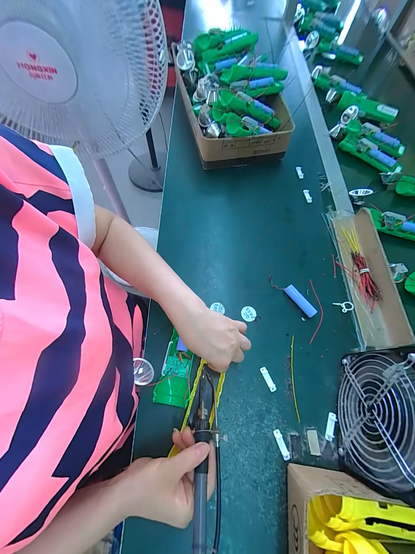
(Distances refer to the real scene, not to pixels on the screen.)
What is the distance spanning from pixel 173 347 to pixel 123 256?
0.166m

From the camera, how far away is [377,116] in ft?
2.244

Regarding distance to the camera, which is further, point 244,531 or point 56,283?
point 244,531

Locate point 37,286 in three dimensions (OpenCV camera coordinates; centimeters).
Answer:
(-14.3, 0.8, 18.4)

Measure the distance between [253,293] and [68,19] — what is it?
59.7 cm

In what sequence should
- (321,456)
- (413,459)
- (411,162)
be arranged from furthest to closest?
(411,162) → (321,456) → (413,459)

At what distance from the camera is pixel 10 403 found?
15.9 cm

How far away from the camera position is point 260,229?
0.526 meters

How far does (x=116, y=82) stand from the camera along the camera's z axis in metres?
0.530

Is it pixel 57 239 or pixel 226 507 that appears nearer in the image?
pixel 57 239

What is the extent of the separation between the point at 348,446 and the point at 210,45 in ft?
3.164

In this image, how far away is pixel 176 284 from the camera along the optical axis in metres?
0.291

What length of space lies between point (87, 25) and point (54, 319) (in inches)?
24.80

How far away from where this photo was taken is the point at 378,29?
3.551 ft

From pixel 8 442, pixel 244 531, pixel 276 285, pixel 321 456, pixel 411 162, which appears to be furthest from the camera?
pixel 411 162

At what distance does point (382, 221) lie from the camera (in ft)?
1.604

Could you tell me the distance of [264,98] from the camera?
0.556 m

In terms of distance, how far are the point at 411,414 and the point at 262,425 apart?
183 millimetres

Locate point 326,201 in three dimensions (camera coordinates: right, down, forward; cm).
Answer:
(28.6, -18.1, 52.4)

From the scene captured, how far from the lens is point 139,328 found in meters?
0.393

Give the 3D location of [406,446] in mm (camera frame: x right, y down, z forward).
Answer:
(205, 175, 225)

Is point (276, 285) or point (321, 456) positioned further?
point (276, 285)

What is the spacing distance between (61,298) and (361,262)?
504 mm
